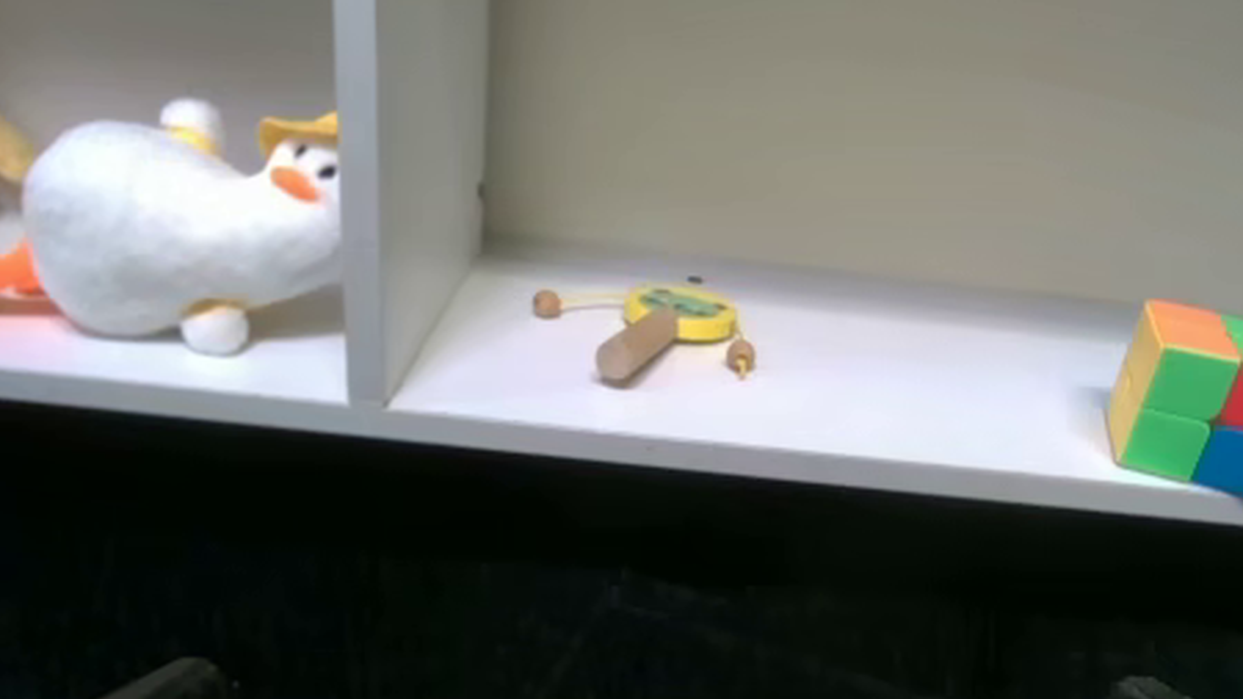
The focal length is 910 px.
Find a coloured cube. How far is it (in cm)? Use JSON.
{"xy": [1213, 399], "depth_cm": 31.8}
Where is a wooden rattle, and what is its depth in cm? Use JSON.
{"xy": [647, 327], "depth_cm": 37.1}
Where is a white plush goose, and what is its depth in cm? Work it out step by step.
Location: (175, 233)
Opposite edges: (99, 332), (120, 123)
Apparent size = sqrt((120 - 99)**2 + (332 - 123)**2) = 210 px
Actual size ~ 7.7 cm
Distance from the camera = focal length * actual size / apparent size = 910 * 7.7 / 210 = 33.4 cm
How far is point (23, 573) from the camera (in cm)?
35.3
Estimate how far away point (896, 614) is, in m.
0.386
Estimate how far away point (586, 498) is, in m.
0.441
